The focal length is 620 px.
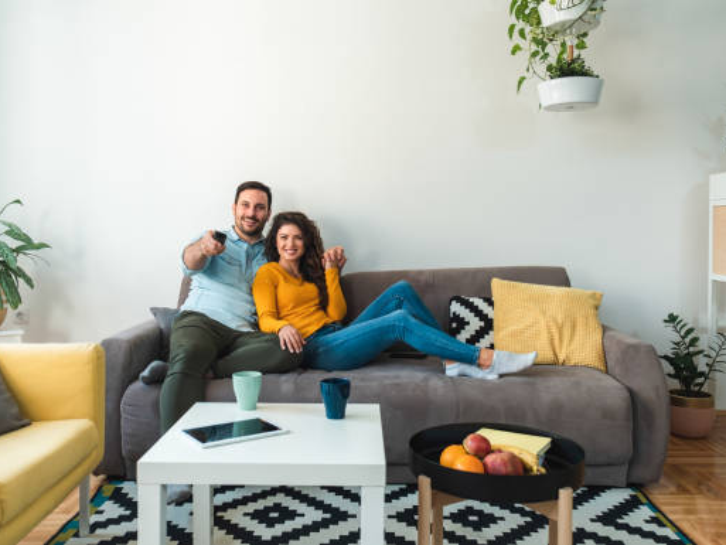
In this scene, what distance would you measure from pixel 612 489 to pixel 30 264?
2.87m

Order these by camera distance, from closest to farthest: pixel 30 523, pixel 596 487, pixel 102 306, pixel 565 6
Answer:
pixel 30 523
pixel 596 487
pixel 565 6
pixel 102 306

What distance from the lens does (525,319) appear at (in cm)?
270

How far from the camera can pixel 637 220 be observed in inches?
126

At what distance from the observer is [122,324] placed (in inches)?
126

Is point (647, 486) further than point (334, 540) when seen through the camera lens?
Yes

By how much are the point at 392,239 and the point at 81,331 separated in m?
1.66

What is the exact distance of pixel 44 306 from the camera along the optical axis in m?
3.20

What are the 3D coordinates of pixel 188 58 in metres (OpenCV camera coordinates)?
(-0.87, -1.07, 3.15)

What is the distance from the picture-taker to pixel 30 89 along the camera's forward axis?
3146mm

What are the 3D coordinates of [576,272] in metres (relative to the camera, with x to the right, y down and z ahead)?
(1.10, 0.00, 3.20)

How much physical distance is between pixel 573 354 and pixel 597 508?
69 cm

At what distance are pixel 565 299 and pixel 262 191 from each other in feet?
4.69

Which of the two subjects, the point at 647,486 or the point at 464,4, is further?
the point at 464,4

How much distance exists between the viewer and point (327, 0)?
10.3ft

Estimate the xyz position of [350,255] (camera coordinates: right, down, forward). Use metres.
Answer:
(-0.06, -0.09, 3.21)

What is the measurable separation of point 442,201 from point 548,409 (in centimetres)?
131

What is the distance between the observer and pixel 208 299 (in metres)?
2.70

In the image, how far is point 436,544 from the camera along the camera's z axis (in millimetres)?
1579

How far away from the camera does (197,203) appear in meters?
3.17

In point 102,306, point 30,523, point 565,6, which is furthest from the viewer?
point 102,306

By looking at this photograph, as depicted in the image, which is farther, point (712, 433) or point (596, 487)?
point (712, 433)

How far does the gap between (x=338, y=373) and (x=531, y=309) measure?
0.91 m
